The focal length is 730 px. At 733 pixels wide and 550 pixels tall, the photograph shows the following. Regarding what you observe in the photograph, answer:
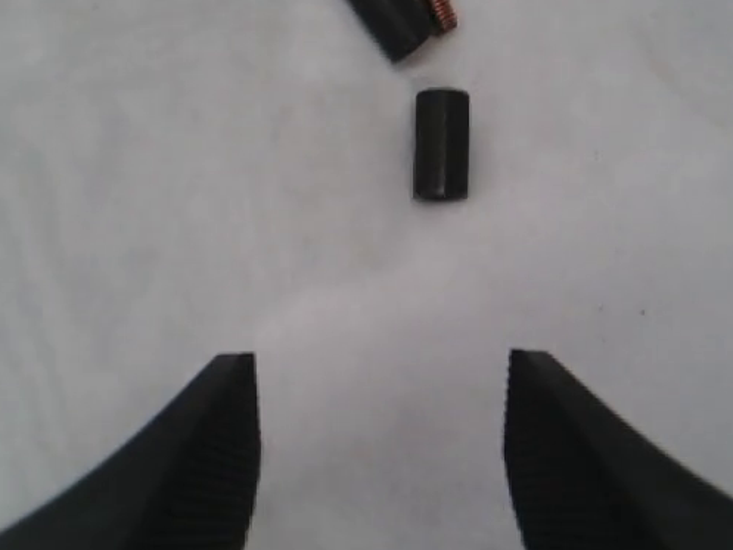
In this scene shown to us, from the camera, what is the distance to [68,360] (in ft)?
0.66

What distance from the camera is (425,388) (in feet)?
0.75

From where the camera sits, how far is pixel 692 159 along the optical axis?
259 millimetres

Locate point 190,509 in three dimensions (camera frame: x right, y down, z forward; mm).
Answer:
(-20, 26, 85)

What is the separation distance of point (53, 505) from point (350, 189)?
157 mm

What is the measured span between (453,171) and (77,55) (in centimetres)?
11.3

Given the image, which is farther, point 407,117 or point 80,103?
point 407,117

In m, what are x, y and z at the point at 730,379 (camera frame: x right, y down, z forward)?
(0.127, 0.036, 0.259)

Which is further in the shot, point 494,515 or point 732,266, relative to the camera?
point 732,266

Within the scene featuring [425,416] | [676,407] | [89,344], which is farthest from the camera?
[676,407]

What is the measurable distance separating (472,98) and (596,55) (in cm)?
5.1

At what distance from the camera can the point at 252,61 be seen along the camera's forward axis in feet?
0.71

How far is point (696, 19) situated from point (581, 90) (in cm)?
5.7

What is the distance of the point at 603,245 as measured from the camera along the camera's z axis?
24.8 centimetres

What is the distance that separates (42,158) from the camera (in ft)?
0.66

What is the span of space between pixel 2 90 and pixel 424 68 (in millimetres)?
124

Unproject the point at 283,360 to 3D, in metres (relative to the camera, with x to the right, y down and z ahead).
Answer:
(-0.024, 0.025, 0.217)

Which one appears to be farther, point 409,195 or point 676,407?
point 676,407

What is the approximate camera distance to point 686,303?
256 millimetres

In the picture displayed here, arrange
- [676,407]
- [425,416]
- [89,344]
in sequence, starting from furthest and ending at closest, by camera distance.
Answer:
[676,407] > [425,416] > [89,344]

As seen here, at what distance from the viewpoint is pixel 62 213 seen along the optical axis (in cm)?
20.2

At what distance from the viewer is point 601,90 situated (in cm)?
25.0

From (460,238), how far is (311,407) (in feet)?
0.23
